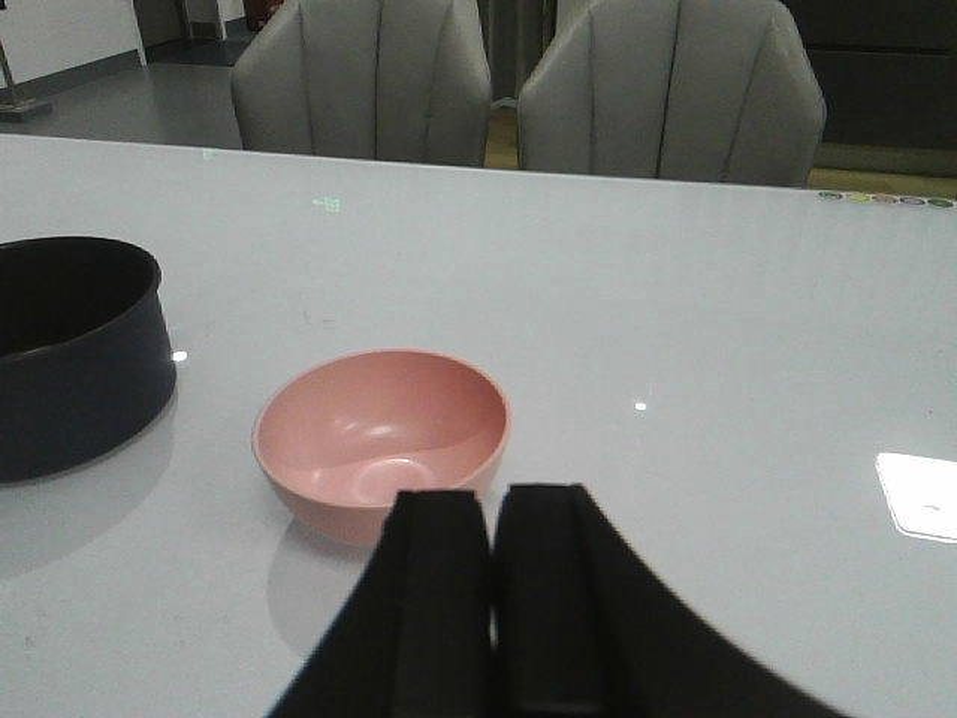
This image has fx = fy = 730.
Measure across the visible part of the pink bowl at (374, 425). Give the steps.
Actual size ≈ 13.2 cm
Edge pixels: (273, 486), (497, 388)
Size in the image = √((497 - 273)² + (486 - 388)²) = 244 px
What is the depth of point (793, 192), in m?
0.822
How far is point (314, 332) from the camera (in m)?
0.573
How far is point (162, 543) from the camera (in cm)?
39.0
